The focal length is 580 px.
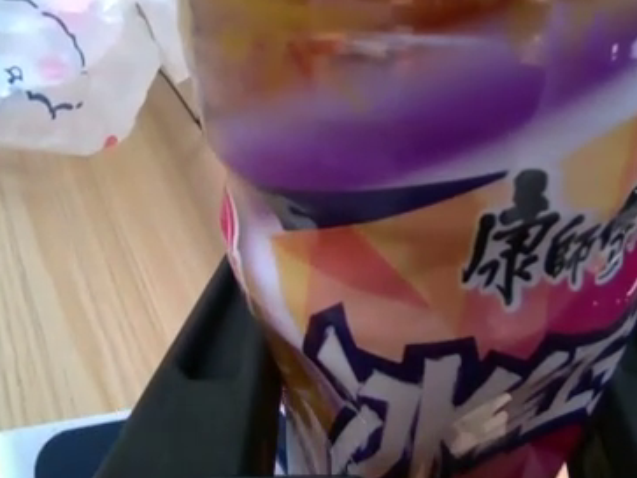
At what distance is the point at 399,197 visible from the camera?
0.06 m

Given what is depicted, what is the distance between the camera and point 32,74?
256 mm

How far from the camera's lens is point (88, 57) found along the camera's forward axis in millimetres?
277

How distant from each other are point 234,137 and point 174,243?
30.0 cm

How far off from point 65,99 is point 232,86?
0.25 m

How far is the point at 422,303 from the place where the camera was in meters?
0.07

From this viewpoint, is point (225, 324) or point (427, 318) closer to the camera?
point (427, 318)

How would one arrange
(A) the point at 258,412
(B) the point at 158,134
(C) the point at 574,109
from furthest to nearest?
(B) the point at 158,134, (A) the point at 258,412, (C) the point at 574,109

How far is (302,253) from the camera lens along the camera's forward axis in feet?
0.22

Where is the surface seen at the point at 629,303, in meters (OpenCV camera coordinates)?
(0.040, 0.008, 0.071)

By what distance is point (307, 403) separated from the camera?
0.08 metres

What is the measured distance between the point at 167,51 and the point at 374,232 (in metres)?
0.34

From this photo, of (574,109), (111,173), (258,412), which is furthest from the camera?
(111,173)

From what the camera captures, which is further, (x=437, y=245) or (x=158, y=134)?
(x=158, y=134)

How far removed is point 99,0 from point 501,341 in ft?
0.88

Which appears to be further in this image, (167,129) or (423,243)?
(167,129)

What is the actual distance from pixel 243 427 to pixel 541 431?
0.04 meters

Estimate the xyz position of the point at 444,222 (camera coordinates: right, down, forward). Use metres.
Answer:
(0.014, -0.002, 0.061)

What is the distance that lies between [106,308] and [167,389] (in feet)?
0.67

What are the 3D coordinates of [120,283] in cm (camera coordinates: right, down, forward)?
(-9.6, 2.2, 29.1)

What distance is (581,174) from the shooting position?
0.06 metres

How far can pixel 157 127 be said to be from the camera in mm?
455

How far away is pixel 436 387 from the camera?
72 millimetres
